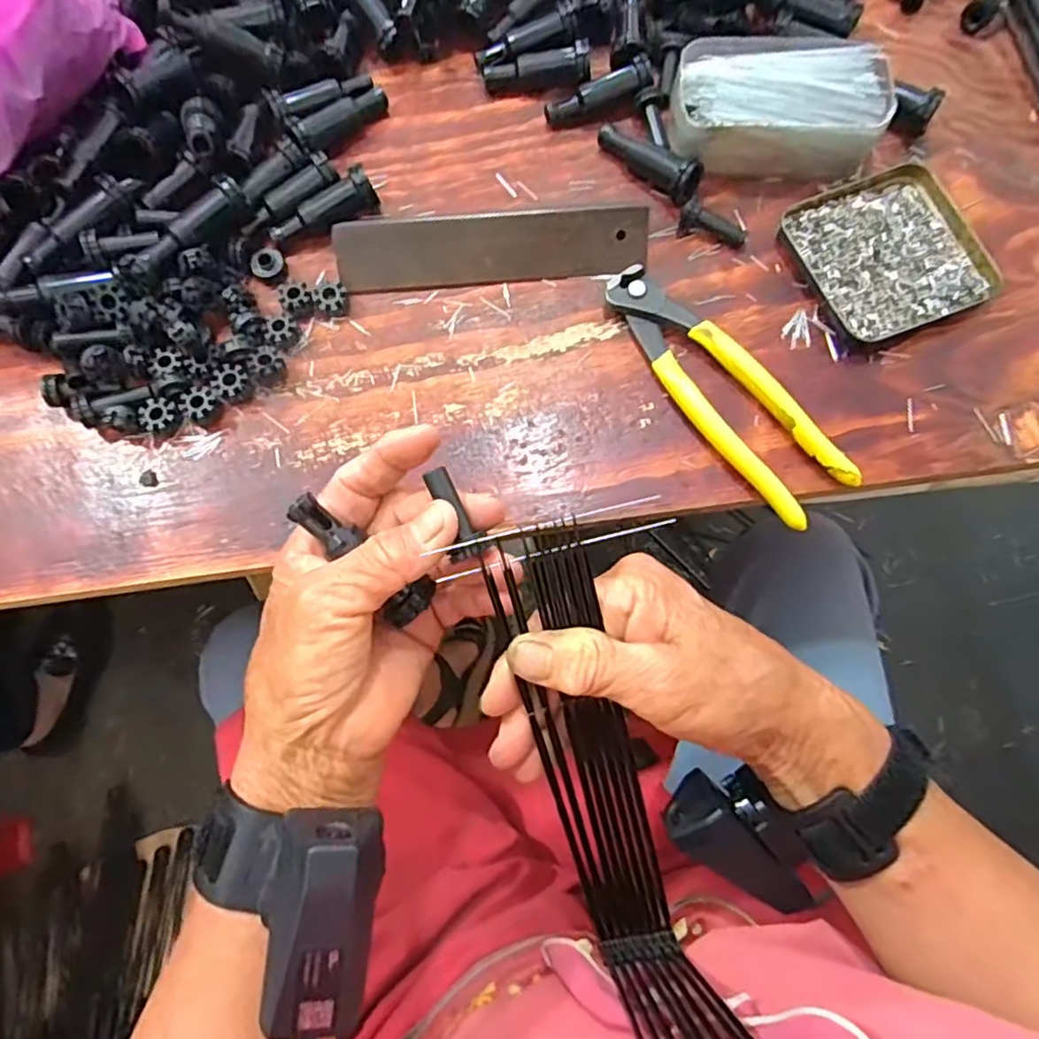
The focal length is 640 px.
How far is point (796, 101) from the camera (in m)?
0.362
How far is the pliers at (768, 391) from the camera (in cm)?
34.5
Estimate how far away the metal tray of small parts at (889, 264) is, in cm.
36.9
